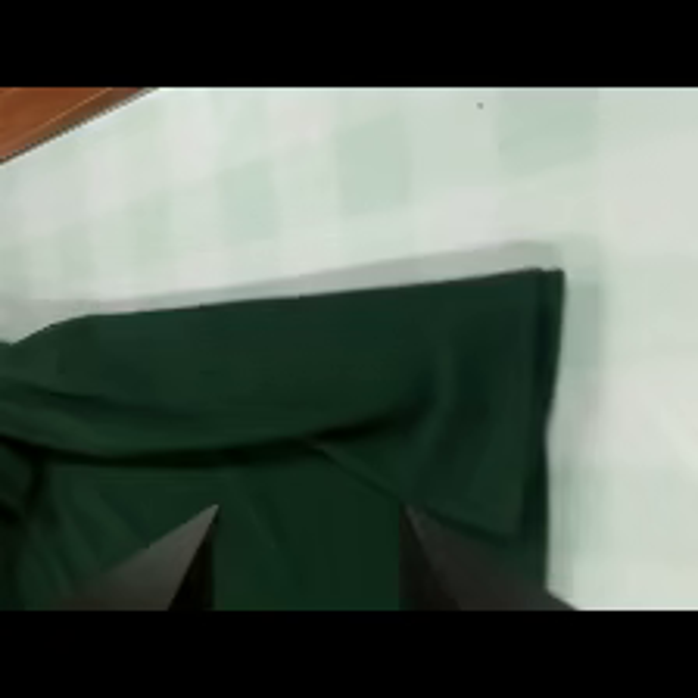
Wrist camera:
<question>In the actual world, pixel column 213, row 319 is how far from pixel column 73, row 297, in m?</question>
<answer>About 0.137m</answer>
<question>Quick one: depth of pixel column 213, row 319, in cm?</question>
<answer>About 39.3cm</answer>
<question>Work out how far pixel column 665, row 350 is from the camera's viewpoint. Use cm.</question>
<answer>About 25.6cm</answer>
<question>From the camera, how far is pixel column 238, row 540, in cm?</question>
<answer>About 39.6cm</answer>
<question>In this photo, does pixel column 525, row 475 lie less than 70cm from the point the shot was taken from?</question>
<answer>Yes</answer>
